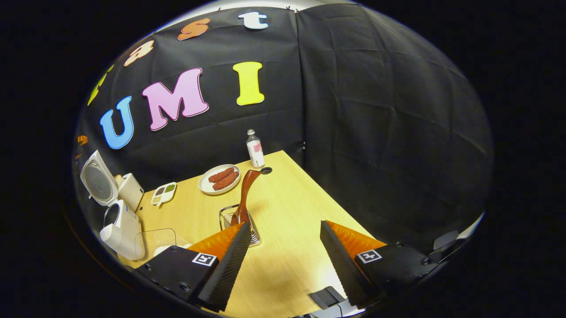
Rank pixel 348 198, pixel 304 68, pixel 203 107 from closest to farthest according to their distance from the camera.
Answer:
1. pixel 203 107
2. pixel 304 68
3. pixel 348 198

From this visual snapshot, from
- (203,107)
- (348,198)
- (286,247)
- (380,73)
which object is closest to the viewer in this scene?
(286,247)

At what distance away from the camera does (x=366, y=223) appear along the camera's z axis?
0.809 metres

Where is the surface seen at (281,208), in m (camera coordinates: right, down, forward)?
(-0.008, 0.162, 0.428)

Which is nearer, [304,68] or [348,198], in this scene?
[304,68]

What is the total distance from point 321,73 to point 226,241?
946mm

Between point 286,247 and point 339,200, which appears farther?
point 339,200

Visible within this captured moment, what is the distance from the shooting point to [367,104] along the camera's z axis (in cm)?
56.3

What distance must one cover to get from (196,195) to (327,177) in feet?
2.802

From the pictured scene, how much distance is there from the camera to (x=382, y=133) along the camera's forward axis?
561mm

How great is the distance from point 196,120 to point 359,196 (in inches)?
43.46

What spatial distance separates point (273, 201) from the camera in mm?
458

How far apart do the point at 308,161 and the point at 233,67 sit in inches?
36.43

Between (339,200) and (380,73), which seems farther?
(339,200)

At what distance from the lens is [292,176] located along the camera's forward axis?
1.883 feet

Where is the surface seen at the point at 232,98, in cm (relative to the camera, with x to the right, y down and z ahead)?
(-28.2, -40.5, 67.1)

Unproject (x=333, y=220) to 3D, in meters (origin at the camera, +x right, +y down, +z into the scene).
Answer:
(0.142, 0.185, 0.354)

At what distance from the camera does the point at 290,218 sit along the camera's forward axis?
1.263 ft

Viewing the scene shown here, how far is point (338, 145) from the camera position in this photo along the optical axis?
32.64 inches

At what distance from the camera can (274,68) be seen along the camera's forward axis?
0.693 metres

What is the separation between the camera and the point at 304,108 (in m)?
0.927

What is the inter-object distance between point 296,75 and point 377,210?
1.137 metres

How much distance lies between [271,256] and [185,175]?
73.3cm
